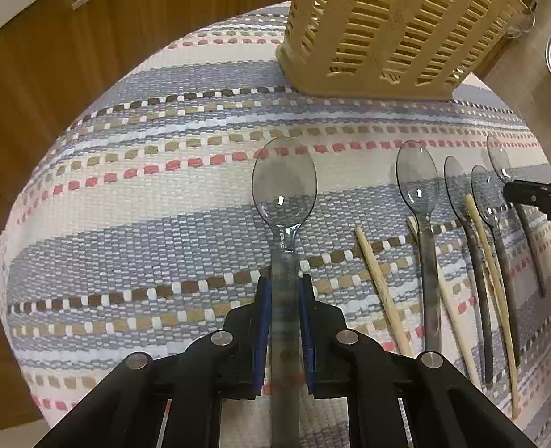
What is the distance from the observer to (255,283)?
135mm

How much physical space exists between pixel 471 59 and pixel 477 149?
0.091 m

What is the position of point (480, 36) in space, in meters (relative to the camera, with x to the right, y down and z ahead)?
(0.170, -0.157, 0.141)

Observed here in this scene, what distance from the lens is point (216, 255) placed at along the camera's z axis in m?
0.137

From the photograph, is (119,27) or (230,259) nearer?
(230,259)

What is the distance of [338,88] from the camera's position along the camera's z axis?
7.42 inches

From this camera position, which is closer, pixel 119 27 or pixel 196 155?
pixel 196 155

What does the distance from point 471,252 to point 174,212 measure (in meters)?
0.200

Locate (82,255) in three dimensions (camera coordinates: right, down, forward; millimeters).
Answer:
(-106, 18, 123)

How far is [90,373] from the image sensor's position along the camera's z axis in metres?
0.102

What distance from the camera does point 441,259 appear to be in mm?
158

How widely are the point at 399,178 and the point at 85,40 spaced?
0.461 metres

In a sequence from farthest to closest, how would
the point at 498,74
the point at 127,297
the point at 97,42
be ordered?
the point at 498,74 → the point at 97,42 → the point at 127,297

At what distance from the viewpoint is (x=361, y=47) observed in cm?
15.3

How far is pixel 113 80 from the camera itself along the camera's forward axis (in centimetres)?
39.5

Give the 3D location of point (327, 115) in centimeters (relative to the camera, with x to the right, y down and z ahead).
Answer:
(3.7, -7.8, 18.5)

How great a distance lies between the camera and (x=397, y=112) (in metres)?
0.204

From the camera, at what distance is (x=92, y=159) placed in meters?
0.144

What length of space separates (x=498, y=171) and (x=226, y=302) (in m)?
0.277

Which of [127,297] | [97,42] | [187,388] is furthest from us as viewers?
[97,42]

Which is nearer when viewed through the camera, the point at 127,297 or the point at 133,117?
the point at 127,297

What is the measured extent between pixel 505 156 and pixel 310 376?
31.8 centimetres

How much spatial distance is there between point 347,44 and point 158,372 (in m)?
0.199
